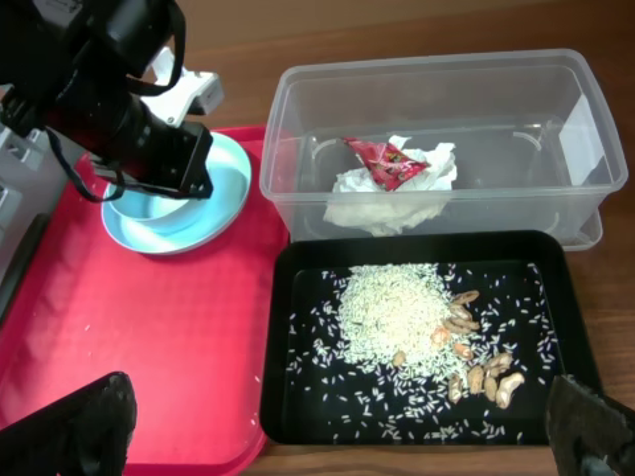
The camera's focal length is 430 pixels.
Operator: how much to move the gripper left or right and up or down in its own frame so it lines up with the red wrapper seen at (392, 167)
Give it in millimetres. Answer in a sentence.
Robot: The sideways and vertical offset from the gripper's axis to the red wrapper seen at (392, 167) is 52 millimetres to the right and 49 millimetres down.
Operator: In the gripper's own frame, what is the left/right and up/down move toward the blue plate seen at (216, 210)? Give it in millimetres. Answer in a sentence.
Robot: To center the blue plate seen at (216, 210) on the tool axis, the gripper moves 144 millimetres to the left and 106 millimetres down.
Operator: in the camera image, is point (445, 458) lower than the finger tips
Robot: Yes.
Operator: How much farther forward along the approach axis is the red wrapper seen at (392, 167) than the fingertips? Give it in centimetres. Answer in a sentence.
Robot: In the pointing direction, the distance still to close between the jaws and the red wrapper seen at (392, 167) is 36.5 centimetres.
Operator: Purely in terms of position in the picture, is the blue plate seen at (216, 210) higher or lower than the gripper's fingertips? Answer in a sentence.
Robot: In the picture, the blue plate seen at (216, 210) appears higher than the gripper's fingertips.
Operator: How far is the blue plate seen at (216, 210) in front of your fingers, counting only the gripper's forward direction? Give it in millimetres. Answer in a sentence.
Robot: The axial distance from the jaws to the blue plate seen at (216, 210) is 386 millimetres.
